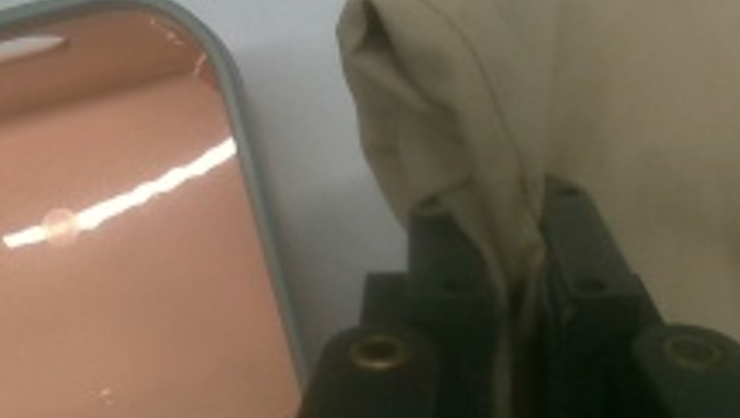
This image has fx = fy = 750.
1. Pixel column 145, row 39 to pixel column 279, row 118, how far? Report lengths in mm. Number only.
68
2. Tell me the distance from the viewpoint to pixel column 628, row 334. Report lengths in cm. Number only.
8.0
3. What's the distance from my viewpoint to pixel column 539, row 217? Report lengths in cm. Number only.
10.4
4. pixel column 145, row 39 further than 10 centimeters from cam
yes
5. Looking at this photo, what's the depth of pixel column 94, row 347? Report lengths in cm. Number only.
32.0
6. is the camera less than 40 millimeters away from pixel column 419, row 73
no
